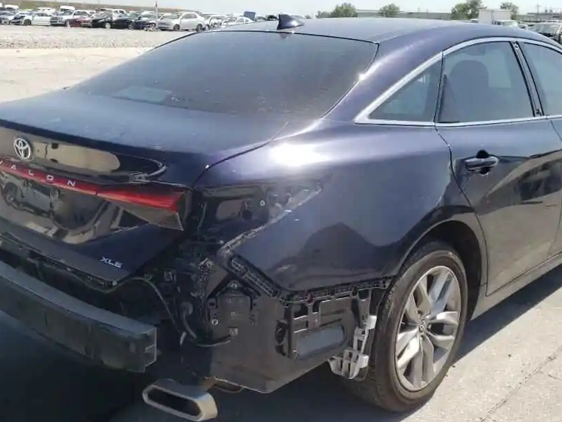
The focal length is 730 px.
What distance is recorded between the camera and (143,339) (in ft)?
8.20

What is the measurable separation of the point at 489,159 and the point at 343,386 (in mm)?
1254

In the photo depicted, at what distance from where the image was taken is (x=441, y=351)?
3.40 m

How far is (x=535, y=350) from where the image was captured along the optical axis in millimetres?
3916

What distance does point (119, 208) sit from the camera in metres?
2.60

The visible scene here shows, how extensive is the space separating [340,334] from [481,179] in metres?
1.11

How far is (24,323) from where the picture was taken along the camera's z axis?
295cm

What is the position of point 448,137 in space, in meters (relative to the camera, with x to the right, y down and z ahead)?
(0.76, -0.33, 3.26)

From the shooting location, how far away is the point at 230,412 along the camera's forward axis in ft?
10.9

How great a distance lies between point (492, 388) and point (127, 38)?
36.1 m

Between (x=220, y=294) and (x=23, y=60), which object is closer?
(x=220, y=294)

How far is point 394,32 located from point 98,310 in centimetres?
196

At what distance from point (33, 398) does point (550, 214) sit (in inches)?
111

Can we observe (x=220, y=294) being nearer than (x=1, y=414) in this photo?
Yes

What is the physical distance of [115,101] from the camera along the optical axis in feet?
10.6

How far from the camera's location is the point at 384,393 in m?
3.07

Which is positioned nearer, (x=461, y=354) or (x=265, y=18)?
(x=461, y=354)

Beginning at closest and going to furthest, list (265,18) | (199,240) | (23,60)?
(199,240), (265,18), (23,60)

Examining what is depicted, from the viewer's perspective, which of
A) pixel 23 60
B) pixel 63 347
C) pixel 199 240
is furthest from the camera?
pixel 23 60

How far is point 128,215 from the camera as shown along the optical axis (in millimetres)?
2581

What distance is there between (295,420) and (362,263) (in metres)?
0.93

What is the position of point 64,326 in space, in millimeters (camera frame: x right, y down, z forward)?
(-801, 426, 2720)

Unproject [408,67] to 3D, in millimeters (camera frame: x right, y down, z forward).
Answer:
(577, -652, 3274)
